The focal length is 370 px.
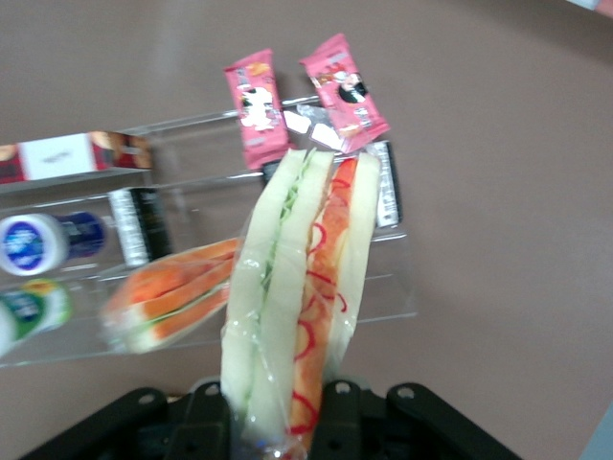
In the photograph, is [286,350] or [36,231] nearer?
[286,350]

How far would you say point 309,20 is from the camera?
17.97 inches

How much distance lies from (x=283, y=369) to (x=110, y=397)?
0.52m

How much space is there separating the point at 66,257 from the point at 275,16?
36.6 centimetres

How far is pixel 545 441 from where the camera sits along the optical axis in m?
0.48

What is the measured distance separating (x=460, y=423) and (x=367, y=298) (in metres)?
0.39

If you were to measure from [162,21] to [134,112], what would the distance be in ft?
0.40

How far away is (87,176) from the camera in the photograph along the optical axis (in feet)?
1.33

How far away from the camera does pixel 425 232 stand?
0.47 metres

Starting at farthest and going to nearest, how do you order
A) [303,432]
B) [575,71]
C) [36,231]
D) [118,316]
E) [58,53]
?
1. [58,53]
2. [575,71]
3. [36,231]
4. [118,316]
5. [303,432]

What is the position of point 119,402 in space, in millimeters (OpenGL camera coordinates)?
(-54, -48, -103)

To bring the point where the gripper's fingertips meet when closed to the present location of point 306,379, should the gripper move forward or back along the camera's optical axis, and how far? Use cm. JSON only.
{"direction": "back", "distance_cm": 4.1}

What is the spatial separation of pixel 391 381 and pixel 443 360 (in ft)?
0.24

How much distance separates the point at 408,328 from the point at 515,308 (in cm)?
13.8

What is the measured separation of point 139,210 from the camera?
349 millimetres

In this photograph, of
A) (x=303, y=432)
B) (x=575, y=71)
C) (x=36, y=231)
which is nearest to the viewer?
(x=303, y=432)

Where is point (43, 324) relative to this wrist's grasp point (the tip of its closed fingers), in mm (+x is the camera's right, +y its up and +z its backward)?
(-224, -29, -165)

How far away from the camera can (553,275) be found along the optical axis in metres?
0.46

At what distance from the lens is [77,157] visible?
0.38 m

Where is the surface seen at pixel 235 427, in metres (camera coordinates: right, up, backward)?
(-0.022, -0.058, -0.108)

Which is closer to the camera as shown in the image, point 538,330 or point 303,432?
point 303,432

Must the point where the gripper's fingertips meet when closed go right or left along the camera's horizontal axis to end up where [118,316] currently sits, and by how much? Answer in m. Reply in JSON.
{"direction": "left", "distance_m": 0.124}

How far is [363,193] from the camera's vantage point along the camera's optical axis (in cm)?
17.3

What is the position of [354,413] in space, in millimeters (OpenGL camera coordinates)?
(11, -48, -95)

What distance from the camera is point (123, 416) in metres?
0.10

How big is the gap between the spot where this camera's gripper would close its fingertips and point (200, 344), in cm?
38.6

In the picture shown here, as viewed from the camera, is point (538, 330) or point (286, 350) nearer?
point (286, 350)
